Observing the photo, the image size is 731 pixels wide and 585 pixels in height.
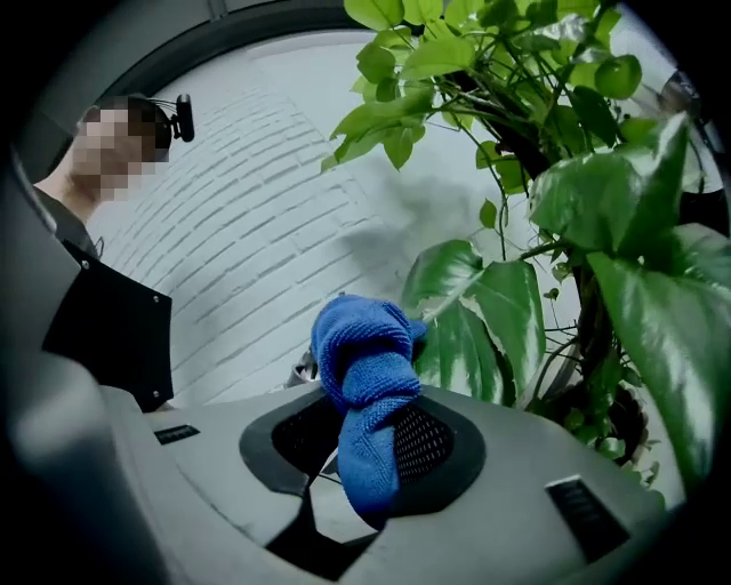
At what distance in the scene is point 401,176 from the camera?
1.638 feet

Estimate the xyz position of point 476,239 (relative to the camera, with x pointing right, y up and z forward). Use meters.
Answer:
(0.390, 0.188, 0.535)

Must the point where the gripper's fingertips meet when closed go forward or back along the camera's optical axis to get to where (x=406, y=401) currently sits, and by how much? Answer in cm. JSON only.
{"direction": "back", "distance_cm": 3.5}

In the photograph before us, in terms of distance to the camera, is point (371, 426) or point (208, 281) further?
point (208, 281)

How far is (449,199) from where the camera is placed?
0.523m

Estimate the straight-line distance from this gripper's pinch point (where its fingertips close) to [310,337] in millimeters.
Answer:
361

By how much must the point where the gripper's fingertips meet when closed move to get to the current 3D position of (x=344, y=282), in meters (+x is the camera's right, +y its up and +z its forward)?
(-0.052, 0.079, 0.348)

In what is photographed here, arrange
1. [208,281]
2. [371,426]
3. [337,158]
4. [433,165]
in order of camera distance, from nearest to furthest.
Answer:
1. [371,426]
2. [337,158]
3. [208,281]
4. [433,165]

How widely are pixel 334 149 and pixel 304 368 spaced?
0.635 meters

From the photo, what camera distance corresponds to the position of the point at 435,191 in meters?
0.515

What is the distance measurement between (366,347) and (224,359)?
1.732ft

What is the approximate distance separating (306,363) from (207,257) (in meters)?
0.476

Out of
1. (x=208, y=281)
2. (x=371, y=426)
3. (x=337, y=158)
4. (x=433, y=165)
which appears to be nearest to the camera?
(x=371, y=426)

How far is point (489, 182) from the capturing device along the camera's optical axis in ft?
1.848

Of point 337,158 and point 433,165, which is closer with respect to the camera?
point 337,158

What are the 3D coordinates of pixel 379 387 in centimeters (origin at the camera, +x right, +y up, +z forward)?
(0.6, -4.2, 7.0)

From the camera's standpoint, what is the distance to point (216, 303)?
15.54 inches

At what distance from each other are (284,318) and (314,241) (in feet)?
0.719

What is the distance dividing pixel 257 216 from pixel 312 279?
0.828ft

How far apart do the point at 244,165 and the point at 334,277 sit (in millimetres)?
497

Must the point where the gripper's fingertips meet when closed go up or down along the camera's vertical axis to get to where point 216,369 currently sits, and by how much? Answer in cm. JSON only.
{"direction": "down", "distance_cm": 17.0}

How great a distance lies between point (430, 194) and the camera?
0.511 metres

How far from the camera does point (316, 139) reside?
1.524 feet

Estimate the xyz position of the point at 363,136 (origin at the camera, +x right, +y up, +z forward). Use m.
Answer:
(-0.004, 0.261, 0.230)

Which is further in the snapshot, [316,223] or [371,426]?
[316,223]

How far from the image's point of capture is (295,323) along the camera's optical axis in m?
0.429

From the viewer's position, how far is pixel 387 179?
49.1 centimetres
